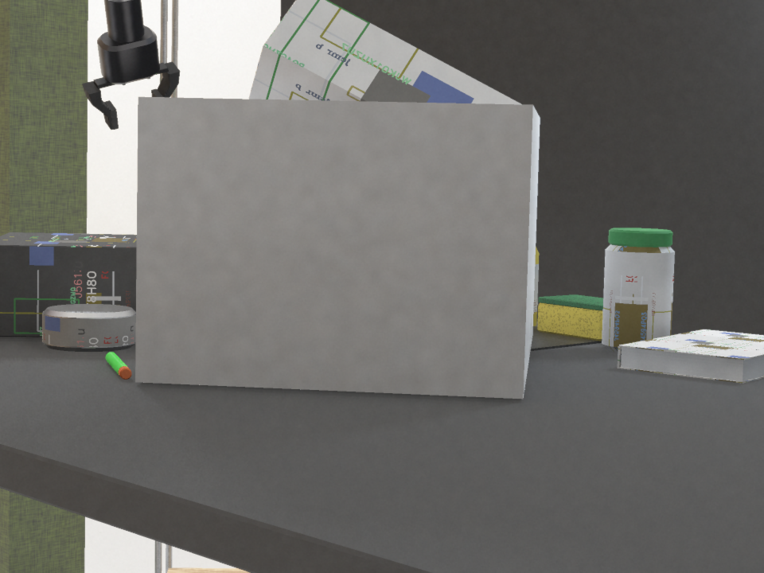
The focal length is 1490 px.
Operator: distance camera point column 189, row 278
A rough figure will do.
Robot: That's 4 ft.
Operator: What's the depth to the box at column 62, row 275? A rough figure will do.
Robot: About 5 ft.
Operator: Need depth of the can at column 89, row 327 from the camera. A rough figure will do.
Robot: The can at column 89, row 327 sits about 4 ft away.
Operator: The pen at column 118, row 365 closer than 6 ft to the lens? Yes or no?
Robot: Yes.
Operator: Say the depth of the sponge at column 571, row 316. A rough figure will do.
Robot: Somewhere near 5 ft.
Operator: farther from camera: point column 516, row 240 or point column 106, row 3?
Robot: Point column 106, row 3 is further.
Operator: Point column 192, row 13 is less than 11 ft from camera, true? Yes or no?
Robot: No.
